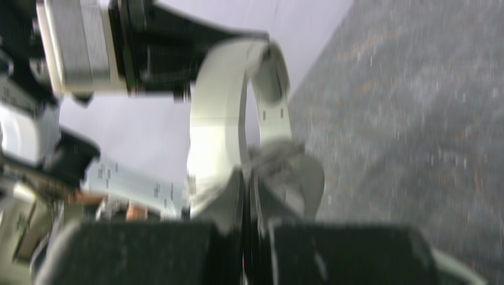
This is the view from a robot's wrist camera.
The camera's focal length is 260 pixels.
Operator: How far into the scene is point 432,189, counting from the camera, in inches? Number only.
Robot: 10.2
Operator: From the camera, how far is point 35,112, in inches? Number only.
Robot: 12.1
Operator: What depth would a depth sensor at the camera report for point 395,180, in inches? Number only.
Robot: 11.9
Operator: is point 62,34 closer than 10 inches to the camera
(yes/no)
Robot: yes
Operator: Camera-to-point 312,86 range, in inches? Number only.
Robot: 24.1
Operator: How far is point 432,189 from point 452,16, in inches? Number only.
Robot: 9.6
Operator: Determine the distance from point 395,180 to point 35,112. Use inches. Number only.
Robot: 17.3
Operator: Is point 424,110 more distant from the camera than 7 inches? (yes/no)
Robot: yes
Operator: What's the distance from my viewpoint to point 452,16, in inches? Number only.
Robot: 13.3
